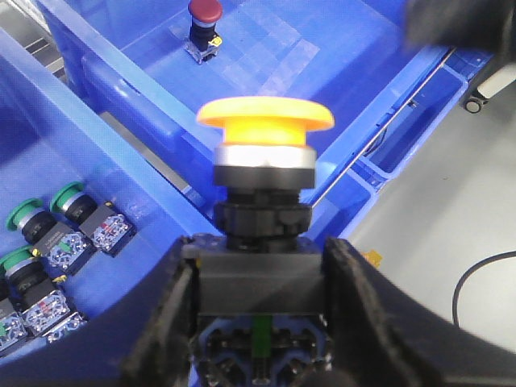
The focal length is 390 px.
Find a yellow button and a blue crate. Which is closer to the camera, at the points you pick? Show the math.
Yellow button: at (251, 120), depth ≈ 10.6 cm
Blue crate: at (337, 54), depth ≈ 56.1 cm
Depths: 10.6 < 56.1
Closer: yellow button
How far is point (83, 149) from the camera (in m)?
0.317
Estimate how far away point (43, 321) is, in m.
0.338
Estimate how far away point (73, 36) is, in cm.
31.4
